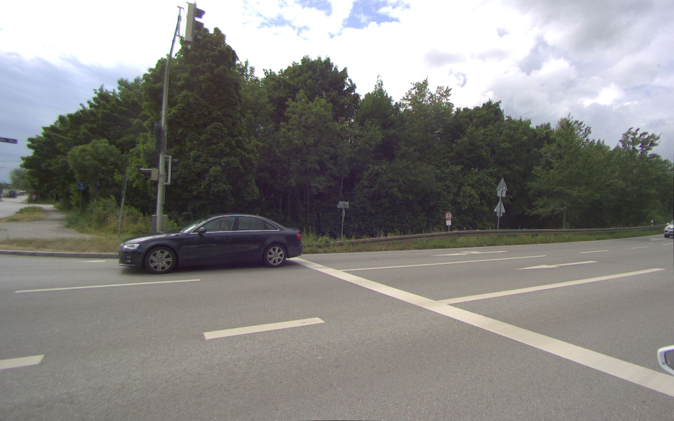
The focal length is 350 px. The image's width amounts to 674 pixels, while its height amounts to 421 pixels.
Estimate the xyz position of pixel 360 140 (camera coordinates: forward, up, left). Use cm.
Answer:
(2911, 591, -175)

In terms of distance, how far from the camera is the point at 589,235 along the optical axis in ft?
85.1

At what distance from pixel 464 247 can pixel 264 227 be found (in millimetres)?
9929

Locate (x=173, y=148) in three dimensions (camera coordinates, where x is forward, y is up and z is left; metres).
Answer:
(18.05, 3.22, 8.68)

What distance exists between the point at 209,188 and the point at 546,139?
32.1 meters

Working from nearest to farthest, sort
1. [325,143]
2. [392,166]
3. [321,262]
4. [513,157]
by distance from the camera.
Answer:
1. [321,262]
2. [325,143]
3. [392,166]
4. [513,157]

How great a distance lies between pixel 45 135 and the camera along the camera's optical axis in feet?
93.2

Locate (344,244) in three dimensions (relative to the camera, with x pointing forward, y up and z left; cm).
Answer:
(1407, -121, -22)

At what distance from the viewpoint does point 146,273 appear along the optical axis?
7.58 meters

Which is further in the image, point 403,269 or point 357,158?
point 357,158

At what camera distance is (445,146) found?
34.3 m

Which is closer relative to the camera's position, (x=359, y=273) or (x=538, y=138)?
(x=359, y=273)

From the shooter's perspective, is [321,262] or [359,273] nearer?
[359,273]

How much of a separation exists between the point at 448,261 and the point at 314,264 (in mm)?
4352

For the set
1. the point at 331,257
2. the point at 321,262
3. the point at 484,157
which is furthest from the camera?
the point at 484,157

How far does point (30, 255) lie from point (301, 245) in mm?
7187

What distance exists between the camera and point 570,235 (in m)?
24.4

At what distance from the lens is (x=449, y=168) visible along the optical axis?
3242cm

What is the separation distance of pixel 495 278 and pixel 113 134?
3153 centimetres

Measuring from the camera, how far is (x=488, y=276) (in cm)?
847

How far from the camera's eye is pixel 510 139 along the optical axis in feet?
114

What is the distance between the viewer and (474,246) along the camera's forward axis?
16496mm

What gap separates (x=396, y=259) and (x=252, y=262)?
4449 millimetres
